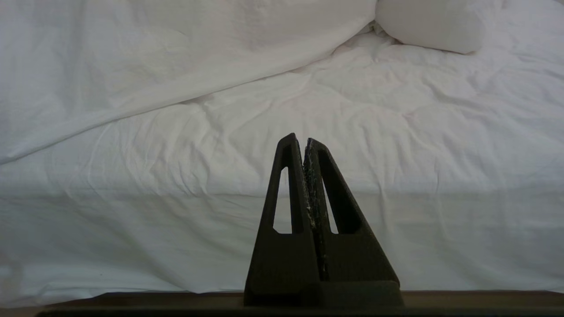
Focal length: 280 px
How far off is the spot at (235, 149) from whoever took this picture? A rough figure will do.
From the lens, the spot at (235, 149) is about 389mm away.

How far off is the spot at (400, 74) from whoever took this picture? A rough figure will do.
From the lens, the spot at (400, 74) is about 524mm away.

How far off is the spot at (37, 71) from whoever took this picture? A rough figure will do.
From the lens, the spot at (37, 71) is about 410mm away.

